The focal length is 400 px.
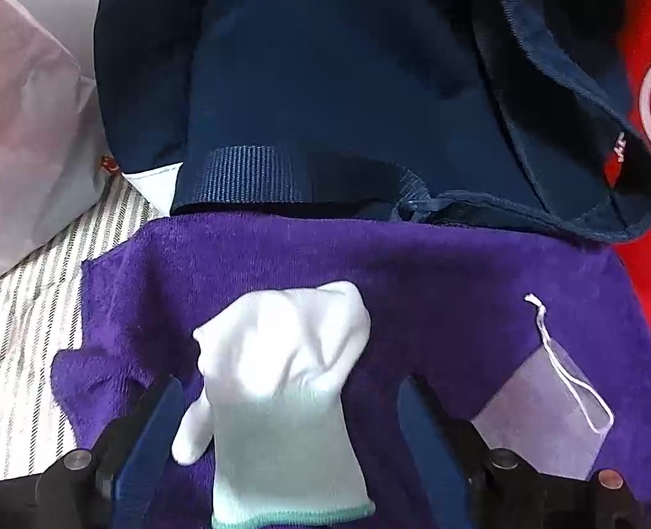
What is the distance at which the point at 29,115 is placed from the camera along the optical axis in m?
0.152

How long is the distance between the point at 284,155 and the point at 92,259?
0.431ft

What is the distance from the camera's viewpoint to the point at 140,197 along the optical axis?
9.62 inches

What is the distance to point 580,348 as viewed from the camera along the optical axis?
22.6 centimetres

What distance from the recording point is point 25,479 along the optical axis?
6.2cm

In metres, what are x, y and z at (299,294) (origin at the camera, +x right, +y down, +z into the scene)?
(-0.011, 0.013, 0.164)

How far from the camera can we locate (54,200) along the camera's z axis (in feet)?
0.644

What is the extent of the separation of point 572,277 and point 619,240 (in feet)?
0.182

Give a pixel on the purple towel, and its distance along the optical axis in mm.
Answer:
(458, 296), 230 mm

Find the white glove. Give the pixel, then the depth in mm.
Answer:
(289, 398), 147 mm

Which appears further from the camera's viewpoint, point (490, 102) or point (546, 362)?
point (490, 102)

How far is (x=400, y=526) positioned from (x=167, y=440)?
0.121 m

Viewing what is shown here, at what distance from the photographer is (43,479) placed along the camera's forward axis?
0.059 meters

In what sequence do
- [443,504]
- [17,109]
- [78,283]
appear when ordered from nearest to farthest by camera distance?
[443,504]
[17,109]
[78,283]

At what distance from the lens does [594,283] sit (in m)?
0.241

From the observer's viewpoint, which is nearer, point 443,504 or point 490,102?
point 443,504

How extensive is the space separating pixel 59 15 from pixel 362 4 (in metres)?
0.205

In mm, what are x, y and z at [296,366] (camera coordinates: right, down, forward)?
(-11, 40, 150)

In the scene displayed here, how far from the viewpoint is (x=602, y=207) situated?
0.720 ft
